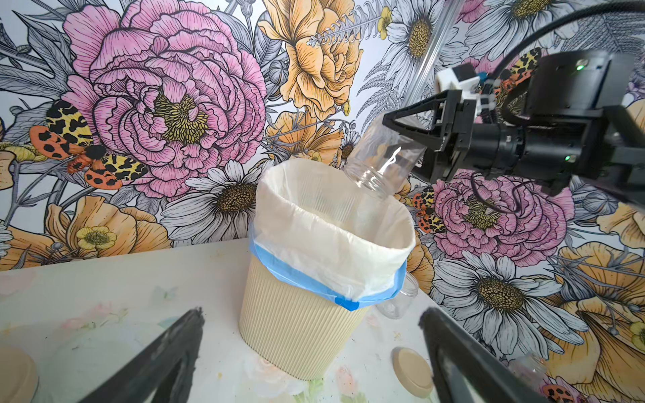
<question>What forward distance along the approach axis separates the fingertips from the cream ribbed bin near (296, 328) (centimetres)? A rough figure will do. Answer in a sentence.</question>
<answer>For the fingertips to be even with the cream ribbed bin near (296, 328), the arm must advance 16 centimetres.</answer>
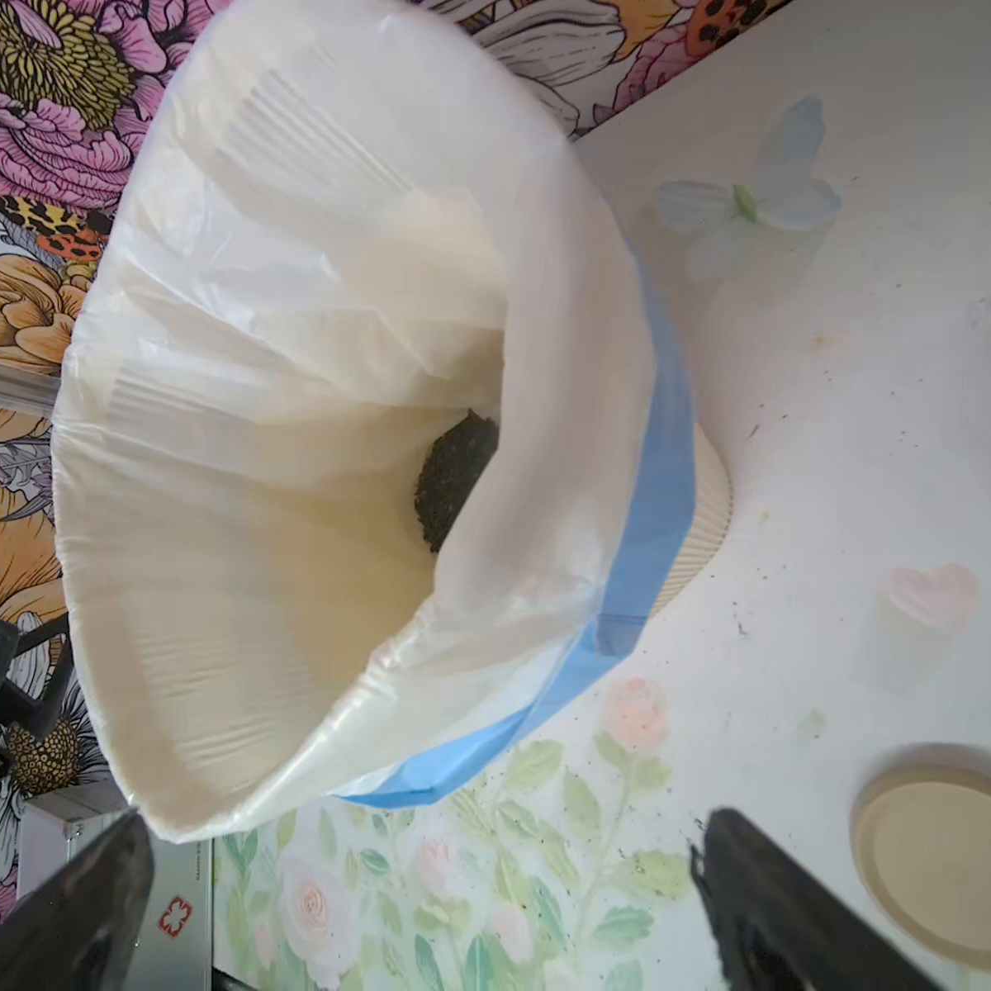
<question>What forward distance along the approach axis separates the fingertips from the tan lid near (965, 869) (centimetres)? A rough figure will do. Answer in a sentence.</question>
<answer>For the fingertips to be even with the tan lid near (965, 869), the arm must advance 11 centimetres.</answer>
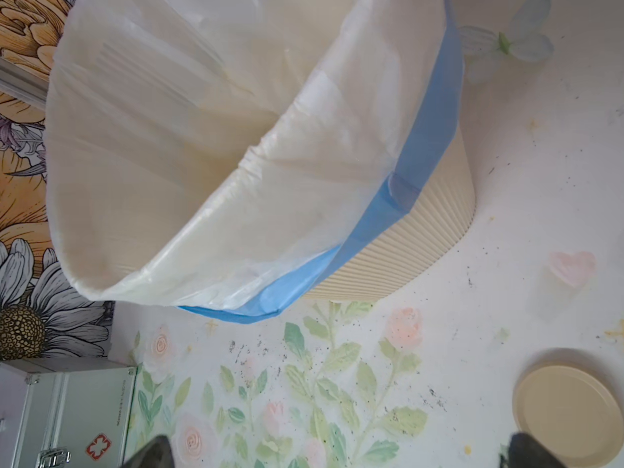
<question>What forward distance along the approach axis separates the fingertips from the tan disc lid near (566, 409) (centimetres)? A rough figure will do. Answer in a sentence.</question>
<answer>For the fingertips to be even with the tan disc lid near (566, 409), the arm must advance 15 centimetres.</answer>
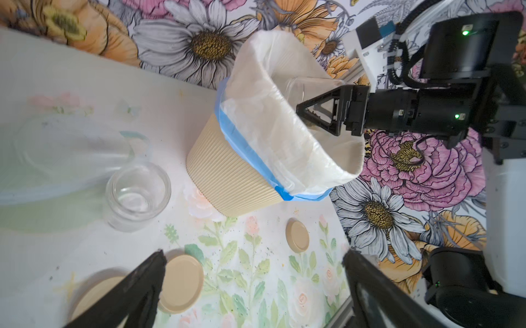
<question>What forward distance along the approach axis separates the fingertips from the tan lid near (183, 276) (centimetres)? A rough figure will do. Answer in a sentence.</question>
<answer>For the fingertips to be even with the tan lid near (183, 276), the arm must advance 14 centimetres.</answer>
